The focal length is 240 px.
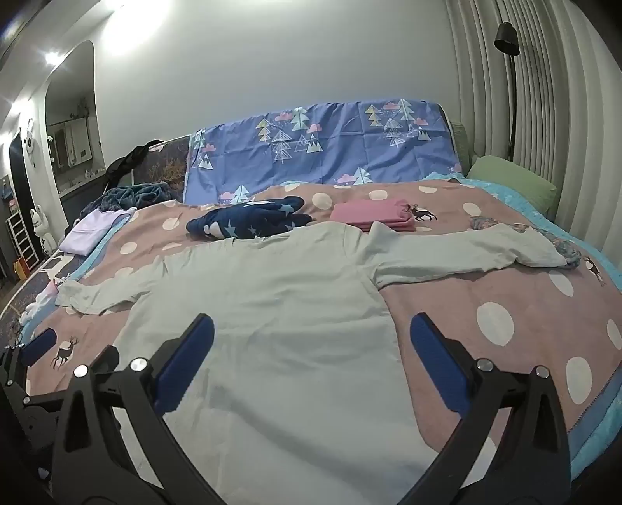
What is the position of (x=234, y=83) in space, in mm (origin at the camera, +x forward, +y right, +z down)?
(1172, -472, -995)

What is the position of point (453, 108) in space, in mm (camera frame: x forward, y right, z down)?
(1240, 983, -951)

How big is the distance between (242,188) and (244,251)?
745mm

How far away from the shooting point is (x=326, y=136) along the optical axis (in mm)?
1148

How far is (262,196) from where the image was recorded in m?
0.903

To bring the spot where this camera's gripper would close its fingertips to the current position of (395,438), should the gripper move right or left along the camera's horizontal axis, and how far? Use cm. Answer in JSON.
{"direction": "right", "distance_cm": 8.1}

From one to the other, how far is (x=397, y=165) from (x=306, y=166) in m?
0.462

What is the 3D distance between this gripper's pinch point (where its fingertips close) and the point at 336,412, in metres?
0.159

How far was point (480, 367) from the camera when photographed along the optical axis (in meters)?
0.060

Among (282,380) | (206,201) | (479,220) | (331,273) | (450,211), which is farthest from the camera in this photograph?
(206,201)

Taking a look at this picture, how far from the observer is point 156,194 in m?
1.102

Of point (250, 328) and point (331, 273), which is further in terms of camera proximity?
point (331, 273)

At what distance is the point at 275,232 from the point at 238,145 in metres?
0.826

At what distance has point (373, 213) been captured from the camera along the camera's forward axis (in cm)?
58.0

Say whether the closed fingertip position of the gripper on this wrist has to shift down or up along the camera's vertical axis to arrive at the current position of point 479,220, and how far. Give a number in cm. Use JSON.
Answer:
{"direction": "up", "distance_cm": 10.5}

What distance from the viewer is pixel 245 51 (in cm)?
107.5

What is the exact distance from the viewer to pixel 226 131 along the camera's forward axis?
1.183 metres

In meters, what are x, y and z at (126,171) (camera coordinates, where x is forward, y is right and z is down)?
(1.197, -1.252, -0.499)

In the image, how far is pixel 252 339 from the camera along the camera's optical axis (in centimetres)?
30.1

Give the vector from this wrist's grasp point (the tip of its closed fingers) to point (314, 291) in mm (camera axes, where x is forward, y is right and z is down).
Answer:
(246, 3, 36)

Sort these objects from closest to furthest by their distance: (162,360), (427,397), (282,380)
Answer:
(162,360), (427,397), (282,380)

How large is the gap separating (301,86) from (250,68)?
1.129 feet

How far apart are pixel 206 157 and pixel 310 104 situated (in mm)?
678

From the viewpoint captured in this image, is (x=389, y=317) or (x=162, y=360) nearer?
(x=162, y=360)

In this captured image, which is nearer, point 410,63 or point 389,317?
point 389,317

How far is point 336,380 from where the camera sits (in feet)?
0.789

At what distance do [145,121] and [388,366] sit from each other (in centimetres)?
192.4
